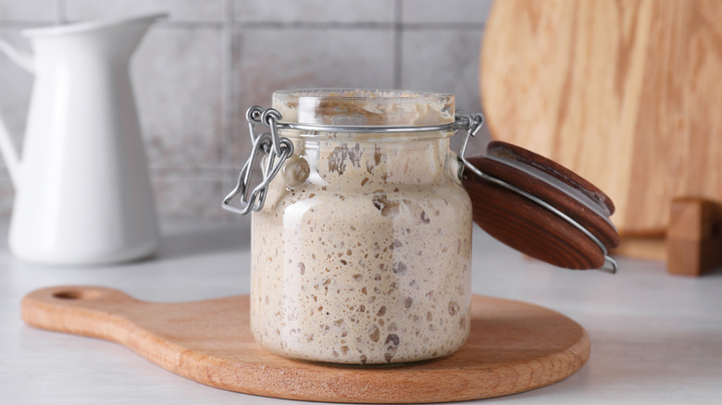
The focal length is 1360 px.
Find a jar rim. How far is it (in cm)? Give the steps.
Position in the image: (365, 106)
Edges: (272, 104), (454, 108)
Span in pixels = sqrt((454 - 272)^2 + (108 - 104)^2) = 182 px
Real span: about 8.3 cm
Distance from the camera = focal length * real span / span in pixels = 1360 * 8.3 / 182 = 62.0 cm
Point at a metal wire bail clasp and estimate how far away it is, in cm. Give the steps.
Position in the image: (267, 160)
Edges: (243, 214), (274, 109)
Span in pixels = sqrt((274 - 243)^2 + (214 - 109)^2) = 109 px
Real span: about 5.1 cm
Distance from the camera = focal length * real span / span in pixels = 1360 * 5.1 / 109 = 63.6 cm
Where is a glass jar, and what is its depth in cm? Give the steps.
Position in the image: (364, 232)
Edges: (354, 363), (373, 92)
Span in pixels = sqrt((373 - 354)^2 + (363 - 92)^2) = 272 px
Real span: about 12.4 cm
Distance from the camera = focal length * real span / span in pixels = 1360 * 12.4 / 272 = 62.0 cm
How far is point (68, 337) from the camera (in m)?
0.73
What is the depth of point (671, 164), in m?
0.92
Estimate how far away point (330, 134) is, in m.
0.62
